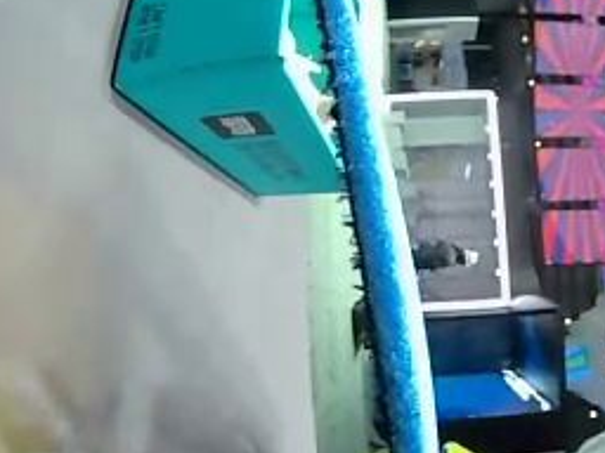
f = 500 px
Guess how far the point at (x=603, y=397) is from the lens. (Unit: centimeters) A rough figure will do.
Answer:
608 centimeters
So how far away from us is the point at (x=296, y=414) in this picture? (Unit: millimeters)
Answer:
793 millimeters
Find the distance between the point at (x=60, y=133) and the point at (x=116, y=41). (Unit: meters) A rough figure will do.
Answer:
0.10 meters
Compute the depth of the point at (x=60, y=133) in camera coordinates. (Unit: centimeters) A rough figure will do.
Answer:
31 centimeters
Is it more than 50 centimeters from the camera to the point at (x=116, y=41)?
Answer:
no
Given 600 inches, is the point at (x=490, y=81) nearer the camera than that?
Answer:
yes
